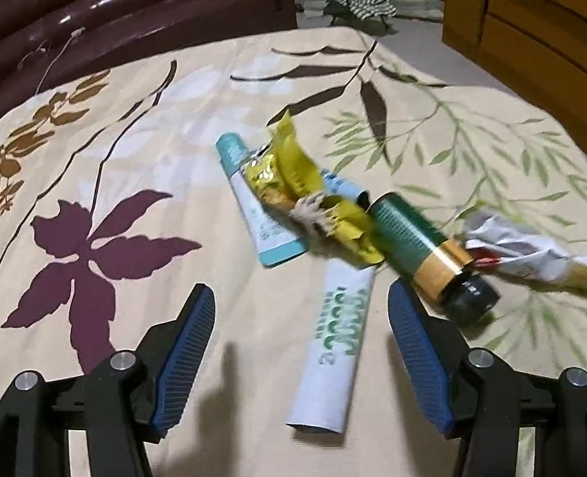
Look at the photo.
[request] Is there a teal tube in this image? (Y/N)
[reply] Y.
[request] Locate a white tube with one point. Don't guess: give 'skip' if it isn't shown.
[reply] (333, 351)
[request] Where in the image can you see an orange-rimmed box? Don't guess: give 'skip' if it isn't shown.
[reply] skip
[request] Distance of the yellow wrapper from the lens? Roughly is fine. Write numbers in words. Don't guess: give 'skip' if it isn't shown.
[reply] Sixteen centimetres.
